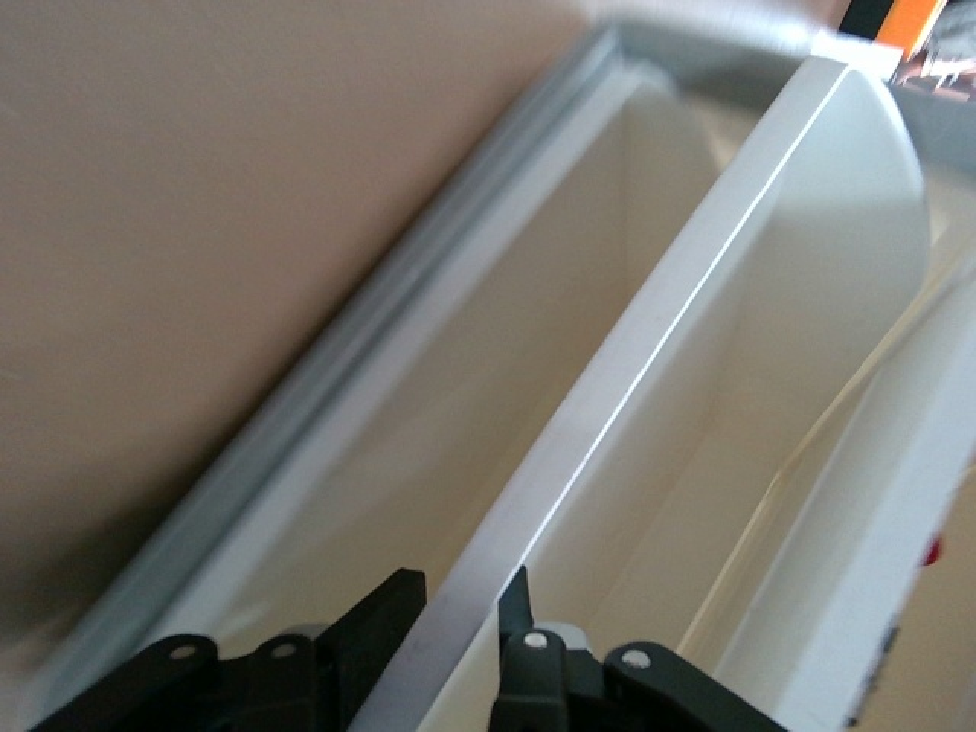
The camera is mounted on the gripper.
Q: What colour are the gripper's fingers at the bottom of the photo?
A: The gripper's fingers are black.
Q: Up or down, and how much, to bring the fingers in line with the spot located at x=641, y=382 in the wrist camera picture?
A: Up: 6.1 centimetres
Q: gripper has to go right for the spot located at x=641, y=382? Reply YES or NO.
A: YES
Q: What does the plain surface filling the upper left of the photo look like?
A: It is a smooth, brownish-tan surface with soft shadows.
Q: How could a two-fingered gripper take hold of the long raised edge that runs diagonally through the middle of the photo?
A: It should put one finger on each side of the edge and close gently before pulling or lifting.
